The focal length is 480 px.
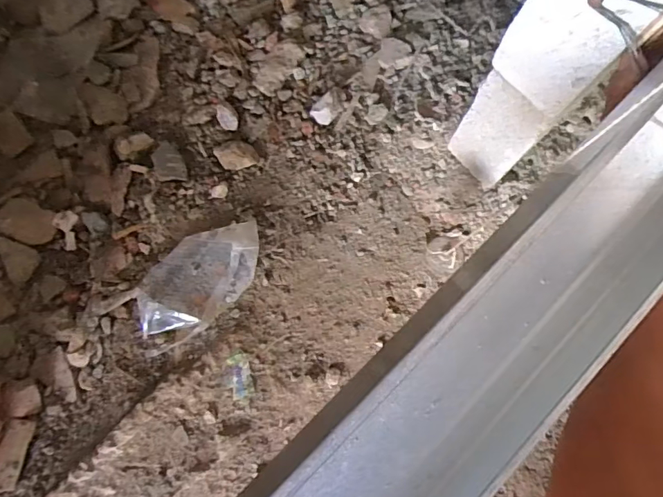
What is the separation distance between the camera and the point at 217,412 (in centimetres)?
54.6

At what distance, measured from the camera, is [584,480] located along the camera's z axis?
26.6 cm

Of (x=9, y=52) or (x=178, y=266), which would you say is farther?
(x=9, y=52)

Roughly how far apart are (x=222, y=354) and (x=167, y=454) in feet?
0.40

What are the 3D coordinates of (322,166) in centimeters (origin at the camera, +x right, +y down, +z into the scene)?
(-1.2, -10.4, 61.3)

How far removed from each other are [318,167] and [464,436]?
0.42 m

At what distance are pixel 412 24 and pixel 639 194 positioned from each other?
449 millimetres

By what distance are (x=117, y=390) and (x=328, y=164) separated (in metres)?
0.37

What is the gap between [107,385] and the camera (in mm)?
571

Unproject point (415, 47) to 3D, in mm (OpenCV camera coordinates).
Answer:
(108, -259, 622)

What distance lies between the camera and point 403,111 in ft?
1.97

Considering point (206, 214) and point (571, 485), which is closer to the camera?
point (571, 485)

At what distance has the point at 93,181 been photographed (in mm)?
626

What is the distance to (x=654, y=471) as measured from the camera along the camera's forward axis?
9.75 inches

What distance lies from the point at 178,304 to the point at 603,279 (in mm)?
459

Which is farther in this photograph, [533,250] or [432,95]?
[432,95]

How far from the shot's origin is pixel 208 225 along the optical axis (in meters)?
0.62

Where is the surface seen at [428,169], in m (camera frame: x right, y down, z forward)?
(0.118, -0.095, 0.584)

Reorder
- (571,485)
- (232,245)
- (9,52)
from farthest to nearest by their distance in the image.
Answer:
(9,52) > (232,245) > (571,485)

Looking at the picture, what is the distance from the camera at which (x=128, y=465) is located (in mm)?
536

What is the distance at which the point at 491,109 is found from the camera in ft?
1.53

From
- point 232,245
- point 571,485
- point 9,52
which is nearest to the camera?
point 571,485

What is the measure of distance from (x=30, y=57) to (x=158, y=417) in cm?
51.1
